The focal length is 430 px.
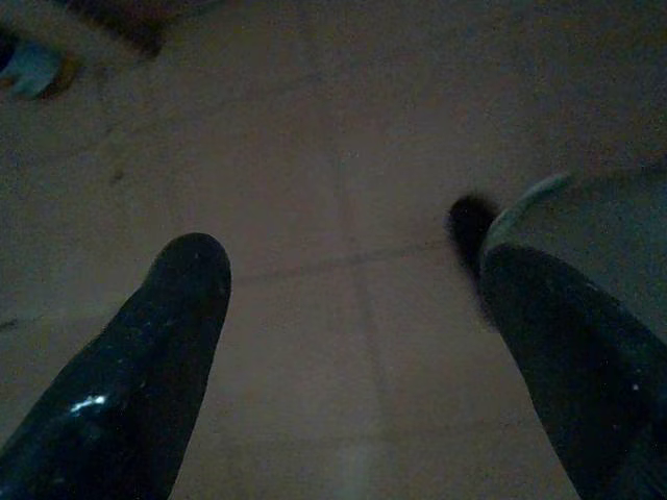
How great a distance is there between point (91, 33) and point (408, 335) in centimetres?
62.7

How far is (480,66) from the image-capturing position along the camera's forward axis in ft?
1.90

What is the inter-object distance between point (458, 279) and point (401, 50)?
13.32 inches

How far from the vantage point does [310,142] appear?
2.078 feet

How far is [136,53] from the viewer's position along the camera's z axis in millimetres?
666

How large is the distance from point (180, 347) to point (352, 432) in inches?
26.33

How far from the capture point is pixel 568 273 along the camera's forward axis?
0.259ft

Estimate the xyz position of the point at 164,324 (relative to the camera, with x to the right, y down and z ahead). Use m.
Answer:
(-0.026, 0.011, 0.064)

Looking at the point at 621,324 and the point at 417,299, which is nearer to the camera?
the point at 621,324

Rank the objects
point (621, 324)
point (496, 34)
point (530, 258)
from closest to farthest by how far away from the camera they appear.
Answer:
point (621, 324) < point (530, 258) < point (496, 34)

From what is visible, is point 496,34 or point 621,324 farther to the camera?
point 496,34

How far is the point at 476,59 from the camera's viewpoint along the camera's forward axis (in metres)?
0.58

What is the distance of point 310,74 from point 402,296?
358mm

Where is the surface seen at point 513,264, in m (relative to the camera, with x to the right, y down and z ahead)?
(0.037, 0.003, 0.089)

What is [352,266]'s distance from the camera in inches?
25.67

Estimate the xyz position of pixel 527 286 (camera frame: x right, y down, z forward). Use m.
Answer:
(0.037, 0.007, 0.082)

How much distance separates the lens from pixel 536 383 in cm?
8.4

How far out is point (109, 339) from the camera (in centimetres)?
6.0

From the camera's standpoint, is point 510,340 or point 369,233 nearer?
point 510,340

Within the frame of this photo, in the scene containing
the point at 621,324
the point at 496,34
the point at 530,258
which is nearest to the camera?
the point at 621,324

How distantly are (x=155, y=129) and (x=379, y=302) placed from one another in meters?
0.45

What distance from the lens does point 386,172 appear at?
24.64 inches
